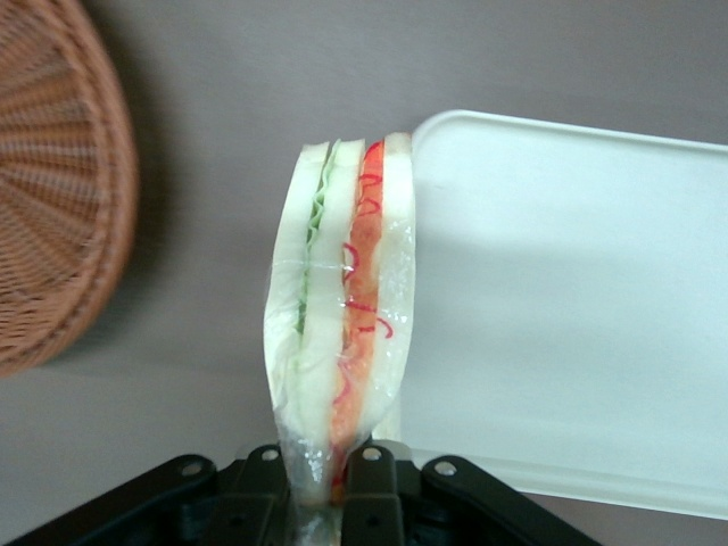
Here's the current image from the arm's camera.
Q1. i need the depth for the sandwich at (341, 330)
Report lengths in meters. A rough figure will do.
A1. 0.14 meters

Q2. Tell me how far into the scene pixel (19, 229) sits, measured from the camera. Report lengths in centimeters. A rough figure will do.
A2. 29 centimeters

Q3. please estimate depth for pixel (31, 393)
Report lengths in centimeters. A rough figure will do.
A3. 35 centimeters

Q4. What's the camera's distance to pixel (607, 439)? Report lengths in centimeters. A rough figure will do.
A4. 33 centimeters

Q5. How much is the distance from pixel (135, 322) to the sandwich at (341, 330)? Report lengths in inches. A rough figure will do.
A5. 10 inches

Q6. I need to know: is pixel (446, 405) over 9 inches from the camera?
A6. yep

